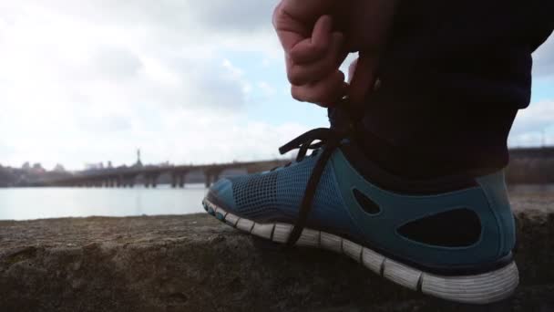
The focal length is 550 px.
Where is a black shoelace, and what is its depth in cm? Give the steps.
Pixel: (326, 148)
Opposite edges: (288, 246), (344, 98)
Apparent size = √((344 - 288)² + (246 - 98)²) = 158 px
Actual size ≈ 14.7 cm
Distance from the camera = focal length × actual size / apparent size = 550 × 14.7 / 158 = 51.2 cm
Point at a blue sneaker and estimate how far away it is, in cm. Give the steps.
Pixel: (381, 219)
Opposite edges: (220, 181), (509, 252)
Apparent size = √((509 - 220)² + (252 - 181)²) = 298 px
Actual size ≈ 25.8 cm
Distance from the camera = focal length × actual size / apparent size = 550 × 25.8 / 298 = 47.6 cm
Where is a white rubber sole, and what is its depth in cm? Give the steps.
Pixel: (389, 267)
Opposite edges: (206, 207), (509, 295)
Apparent size = √((509 - 206)² + (295 - 207)²) = 316 px
Actual size ≈ 26.5 cm
Distance from the camera = focal length × actual size / apparent size = 550 × 26.5 / 316 = 46.1 cm
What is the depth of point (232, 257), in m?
0.51
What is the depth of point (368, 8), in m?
0.45
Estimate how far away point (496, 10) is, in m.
0.42
